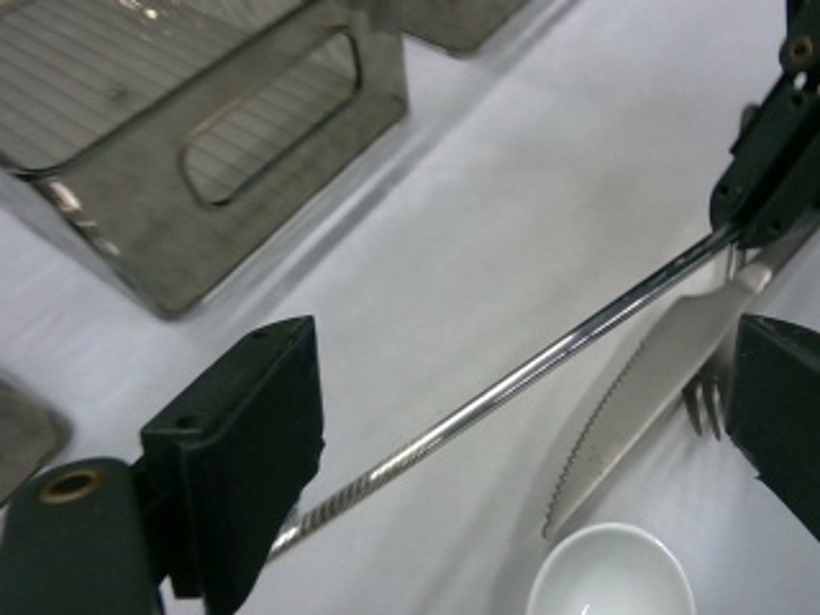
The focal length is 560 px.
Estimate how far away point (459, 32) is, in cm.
28.4
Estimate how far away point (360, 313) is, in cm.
21.0
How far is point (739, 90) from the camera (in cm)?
28.0
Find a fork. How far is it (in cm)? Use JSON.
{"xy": [708, 398], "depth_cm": 18.9}
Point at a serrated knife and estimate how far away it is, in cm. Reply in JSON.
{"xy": [641, 398], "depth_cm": 17.9}
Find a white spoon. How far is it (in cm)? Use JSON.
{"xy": [608, 575], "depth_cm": 14.8}
